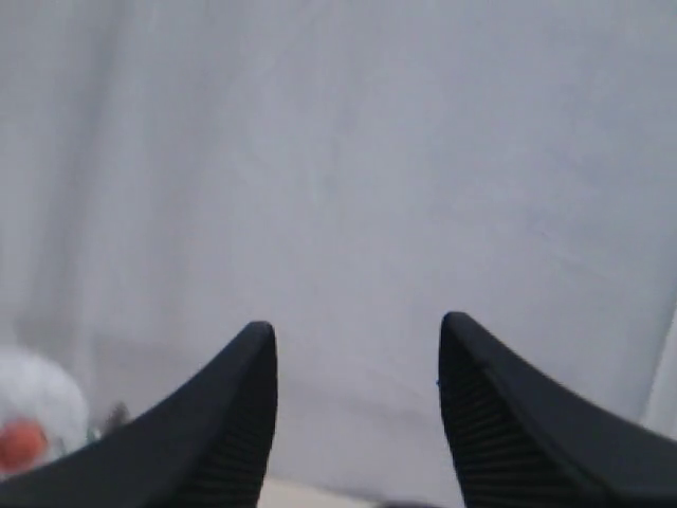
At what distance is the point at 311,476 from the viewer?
69.3cm

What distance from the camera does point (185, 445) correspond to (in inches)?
2.64

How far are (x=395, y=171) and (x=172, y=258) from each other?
0.30 metres

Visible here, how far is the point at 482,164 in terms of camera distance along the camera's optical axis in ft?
2.17

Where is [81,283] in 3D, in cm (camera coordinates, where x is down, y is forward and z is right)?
(6.4, 67.0, -32.6)

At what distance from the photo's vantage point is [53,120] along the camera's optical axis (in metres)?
0.65

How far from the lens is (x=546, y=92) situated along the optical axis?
25.72 inches

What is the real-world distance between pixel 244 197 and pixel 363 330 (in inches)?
9.08

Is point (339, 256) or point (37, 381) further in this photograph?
point (339, 256)

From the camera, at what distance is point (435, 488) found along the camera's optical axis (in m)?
0.70

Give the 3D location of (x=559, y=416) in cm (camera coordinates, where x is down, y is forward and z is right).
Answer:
(2.6, 7.3, 3.1)

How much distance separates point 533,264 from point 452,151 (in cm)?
17.9

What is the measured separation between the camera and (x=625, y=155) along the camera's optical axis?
0.67 meters

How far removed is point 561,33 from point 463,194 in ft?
0.75

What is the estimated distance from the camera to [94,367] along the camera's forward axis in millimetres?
680

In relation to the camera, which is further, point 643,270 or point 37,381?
point 643,270

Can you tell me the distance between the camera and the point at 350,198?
665 millimetres

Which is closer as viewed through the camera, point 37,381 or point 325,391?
point 37,381

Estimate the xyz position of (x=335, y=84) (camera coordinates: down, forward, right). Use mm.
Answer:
(-186, 654, -2)

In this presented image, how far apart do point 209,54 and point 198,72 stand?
2.6 cm
